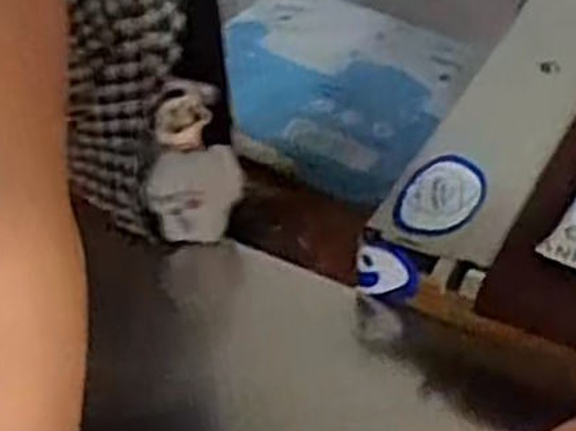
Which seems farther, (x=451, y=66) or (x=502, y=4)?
(x=502, y=4)

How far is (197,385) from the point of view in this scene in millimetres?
1181

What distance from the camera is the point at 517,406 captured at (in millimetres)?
823

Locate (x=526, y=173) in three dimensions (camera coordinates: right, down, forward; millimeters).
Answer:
(223, -40, 923)

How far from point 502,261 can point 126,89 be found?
334mm

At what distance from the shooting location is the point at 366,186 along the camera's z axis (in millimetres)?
1235

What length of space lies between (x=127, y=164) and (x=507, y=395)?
374mm

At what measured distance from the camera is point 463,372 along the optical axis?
829 mm

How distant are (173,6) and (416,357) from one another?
352mm

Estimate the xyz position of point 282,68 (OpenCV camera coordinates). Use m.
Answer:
(-0.007, -0.201, 1.352)

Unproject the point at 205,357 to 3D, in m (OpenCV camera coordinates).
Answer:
(-0.095, 0.165, 1.157)

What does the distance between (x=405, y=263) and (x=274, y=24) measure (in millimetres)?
737

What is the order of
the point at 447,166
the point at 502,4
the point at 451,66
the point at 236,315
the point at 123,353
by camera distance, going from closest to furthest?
the point at 447,166 → the point at 236,315 → the point at 123,353 → the point at 451,66 → the point at 502,4

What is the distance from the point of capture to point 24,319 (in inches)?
19.97

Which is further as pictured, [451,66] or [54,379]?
[451,66]

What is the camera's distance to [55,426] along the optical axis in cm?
52.3

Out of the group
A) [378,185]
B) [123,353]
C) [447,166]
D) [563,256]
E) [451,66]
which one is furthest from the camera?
[451,66]

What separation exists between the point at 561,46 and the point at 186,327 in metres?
0.503

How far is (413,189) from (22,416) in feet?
1.325

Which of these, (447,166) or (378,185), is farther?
(378,185)

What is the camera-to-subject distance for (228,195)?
863 millimetres

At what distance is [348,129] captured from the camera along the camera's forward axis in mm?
1277

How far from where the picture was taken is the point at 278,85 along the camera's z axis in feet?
4.335
